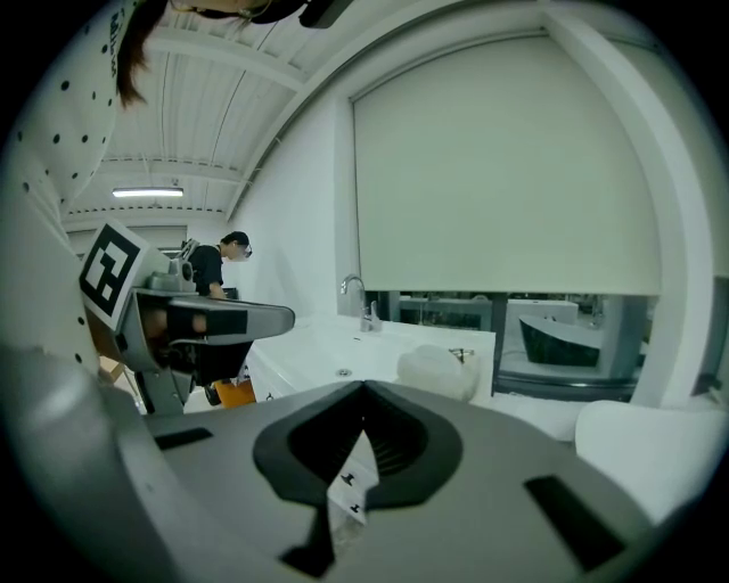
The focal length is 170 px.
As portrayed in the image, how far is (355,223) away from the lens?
1.058m

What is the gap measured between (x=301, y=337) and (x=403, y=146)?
3.879 feet

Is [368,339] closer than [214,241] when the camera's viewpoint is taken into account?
Yes

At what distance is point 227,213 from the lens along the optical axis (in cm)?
290.6

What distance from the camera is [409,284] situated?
2.832ft

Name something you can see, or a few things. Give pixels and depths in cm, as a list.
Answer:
- folded white towel (439,370): 32.0 cm

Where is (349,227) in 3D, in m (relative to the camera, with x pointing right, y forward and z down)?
(-0.113, 1.017, -0.401)

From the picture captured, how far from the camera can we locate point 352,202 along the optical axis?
103.3 cm

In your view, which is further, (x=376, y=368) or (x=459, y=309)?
(x=459, y=309)

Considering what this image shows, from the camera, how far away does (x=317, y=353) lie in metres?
0.740

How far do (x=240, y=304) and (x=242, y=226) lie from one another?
10.448 feet

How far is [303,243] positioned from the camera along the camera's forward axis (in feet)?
3.744

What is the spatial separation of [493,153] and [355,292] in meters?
1.031

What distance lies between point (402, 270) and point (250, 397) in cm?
132.3

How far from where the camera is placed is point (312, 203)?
3.459ft

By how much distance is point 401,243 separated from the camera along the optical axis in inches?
34.24

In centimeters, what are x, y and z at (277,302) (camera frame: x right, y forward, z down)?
(-84.2, 149.9, 9.5)
